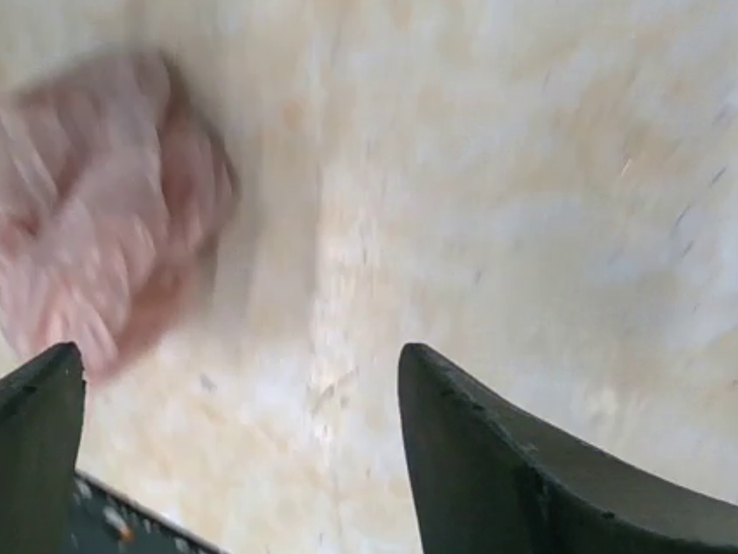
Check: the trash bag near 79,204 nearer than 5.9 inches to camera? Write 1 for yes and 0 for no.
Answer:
0
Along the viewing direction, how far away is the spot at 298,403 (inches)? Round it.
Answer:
Around 13 inches.
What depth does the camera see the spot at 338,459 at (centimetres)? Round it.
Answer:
Looks like 32 centimetres.
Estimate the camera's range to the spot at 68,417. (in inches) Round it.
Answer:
Roughly 5 inches from the viewpoint.
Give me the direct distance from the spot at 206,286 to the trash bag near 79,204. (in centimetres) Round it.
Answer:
Looks like 8 centimetres.
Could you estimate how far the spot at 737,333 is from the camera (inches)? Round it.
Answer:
I'd say 10 inches.
